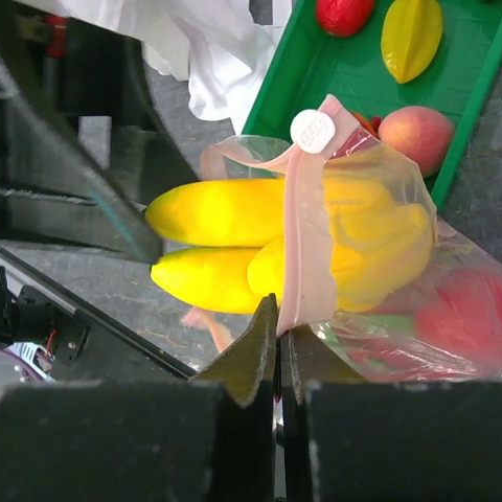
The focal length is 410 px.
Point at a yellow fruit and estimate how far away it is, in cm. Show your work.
Location: (411, 33)
Opposite edges: (381, 41), (439, 41)
Span in the image = 439 - 381 = 58 px
Actual span ≈ 6.1 cm
Depth = focal length * actual span / span in the image = 410 * 6.1 / 58 = 43.1 cm
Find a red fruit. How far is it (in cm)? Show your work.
Location: (342, 18)
Opposite edges: (316, 18), (367, 18)
Span in the image = 367 - 316 = 51 px
Actual span ≈ 6.0 cm
Depth = focal length * actual span / span in the image = 410 * 6.0 / 51 = 48.2 cm
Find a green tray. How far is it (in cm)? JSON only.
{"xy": [314, 65], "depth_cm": 52.6}
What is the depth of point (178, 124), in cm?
62.8
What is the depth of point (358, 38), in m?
0.503
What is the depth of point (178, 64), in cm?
55.2
